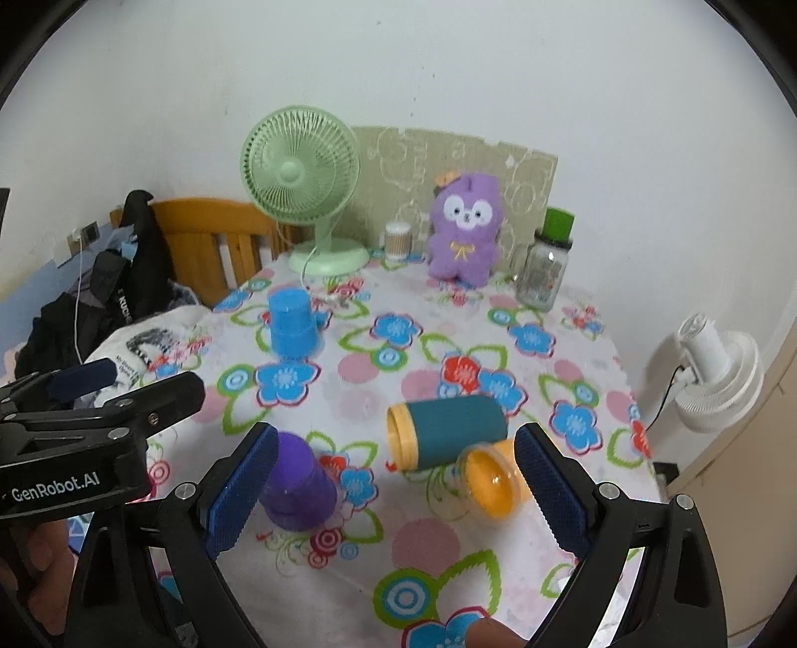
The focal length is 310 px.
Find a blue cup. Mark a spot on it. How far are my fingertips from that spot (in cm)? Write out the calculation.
Where the fingertips would meet: at (398, 426), depth ~ 12.9 cm
Blue cup: at (294, 329), depth ~ 36.4 cm
Forward = object depth - fingertip depth = 36.4 - 12.9 = 23.5 cm
Right of the fingertips ~ -12.6 cm
Down from the fingertips ~ -5.1 cm
Distance = sqrt(forward**2 + right**2 + down**2) = sqrt(23.5**2 + (-12.6)**2 + (-5.1)**2) = 27.1 cm
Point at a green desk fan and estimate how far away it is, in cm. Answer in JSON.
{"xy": [300, 158], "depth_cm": 40.3}
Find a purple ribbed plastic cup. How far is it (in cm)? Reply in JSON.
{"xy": [300, 496], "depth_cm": 18.9}
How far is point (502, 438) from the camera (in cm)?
27.1
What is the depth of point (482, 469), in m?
0.269
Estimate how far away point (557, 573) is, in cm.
19.0
